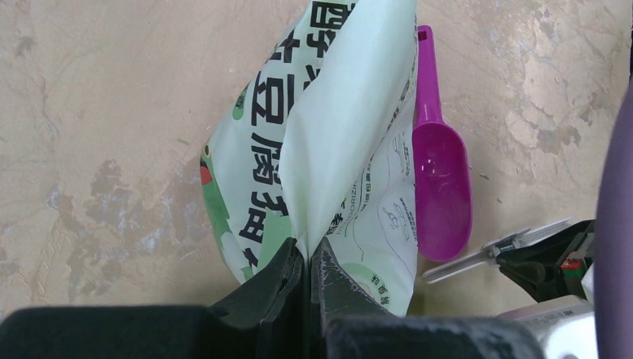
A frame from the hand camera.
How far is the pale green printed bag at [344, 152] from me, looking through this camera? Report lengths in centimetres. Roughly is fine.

14

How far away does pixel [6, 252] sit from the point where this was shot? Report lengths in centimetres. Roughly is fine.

33

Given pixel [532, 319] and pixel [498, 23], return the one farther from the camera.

pixel [498, 23]

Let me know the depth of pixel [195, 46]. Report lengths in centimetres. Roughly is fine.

37

